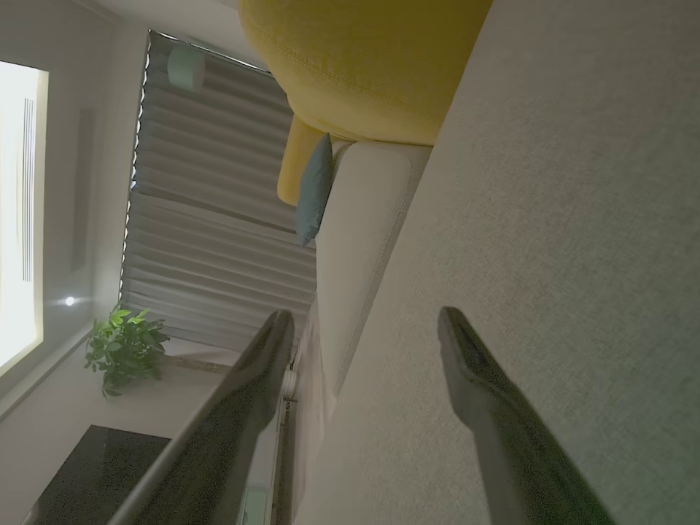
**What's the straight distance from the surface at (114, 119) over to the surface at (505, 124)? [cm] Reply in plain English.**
distance from the surface at (114, 119) to the surface at (505, 124) is roughly 417.8 cm

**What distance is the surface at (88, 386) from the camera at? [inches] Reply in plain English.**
From the viewpoint of this photo, the surface at (88, 386) is 126.2 in away.

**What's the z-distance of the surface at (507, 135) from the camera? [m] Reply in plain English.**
The z-distance from the camera to the surface at (507, 135) is 0.258 m.

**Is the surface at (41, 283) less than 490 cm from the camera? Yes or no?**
yes

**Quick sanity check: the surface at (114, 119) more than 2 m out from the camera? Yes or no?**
yes

